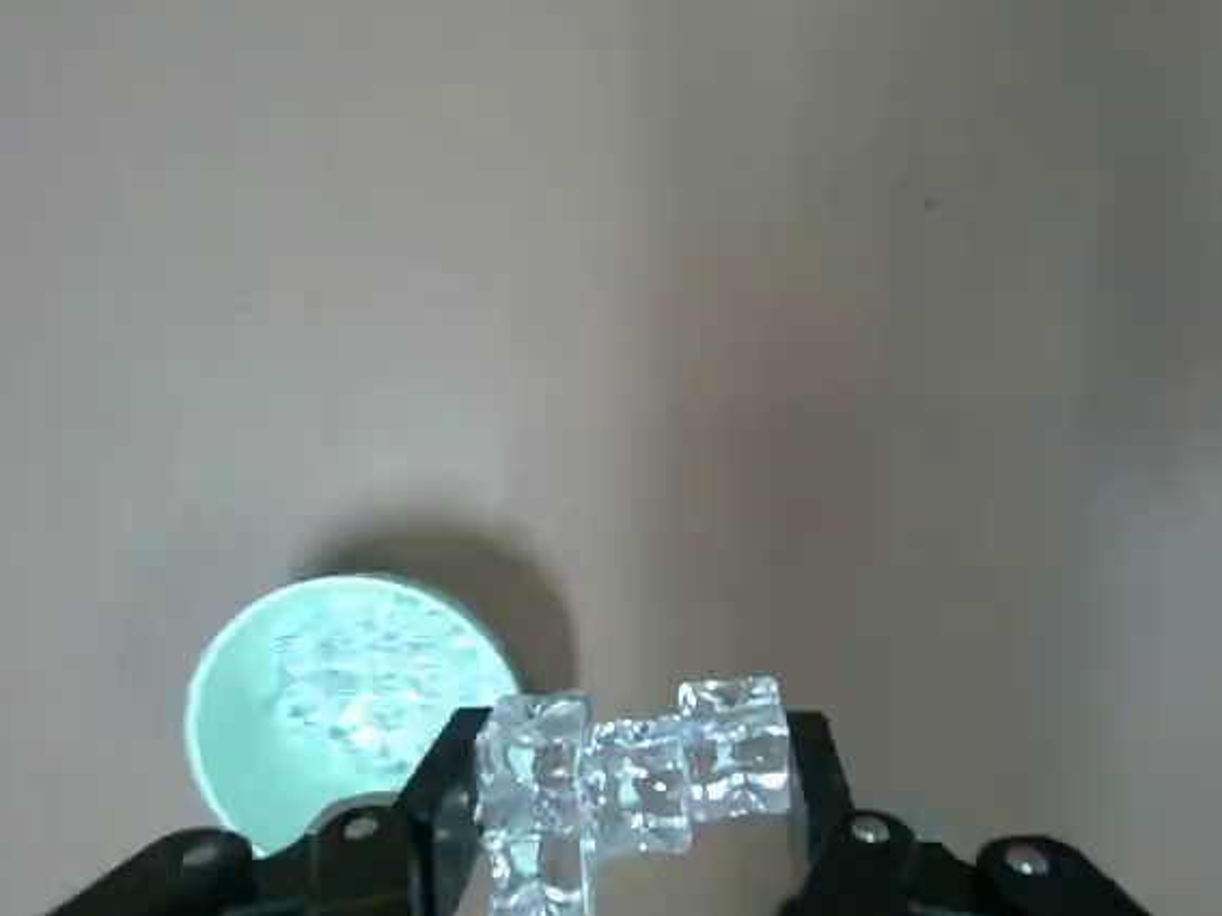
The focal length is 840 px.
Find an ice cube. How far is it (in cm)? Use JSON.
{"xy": [636, 776], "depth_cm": 13.8}
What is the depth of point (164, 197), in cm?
35.4
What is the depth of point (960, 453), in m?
0.38
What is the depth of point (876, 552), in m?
0.39
